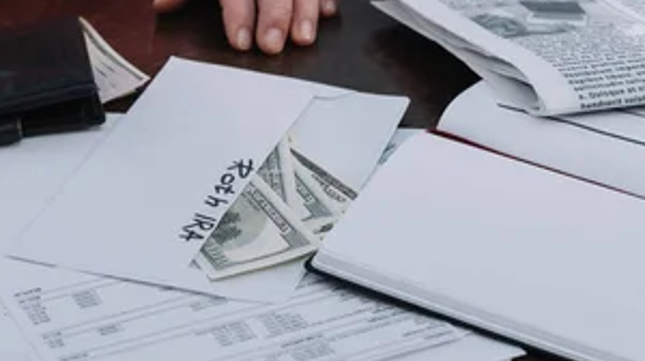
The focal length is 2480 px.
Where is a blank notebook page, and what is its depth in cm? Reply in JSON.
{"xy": [557, 263], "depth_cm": 115.5}
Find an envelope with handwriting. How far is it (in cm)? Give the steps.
Pixel: (198, 175)
Edges: (13, 256), (400, 97)
Size in the image = √((400 − 13)² + (256 − 97)²) = 418 px
Physical size ≈ 21.3 cm
Distance = focal length × physical size ÷ size in the image = 2480 × 21.3 ÷ 418 = 126.4 cm
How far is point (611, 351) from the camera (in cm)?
110.8
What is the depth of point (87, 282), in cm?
118.1
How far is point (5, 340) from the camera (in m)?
1.144
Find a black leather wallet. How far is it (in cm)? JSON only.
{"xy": [1, 84], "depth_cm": 129.5}
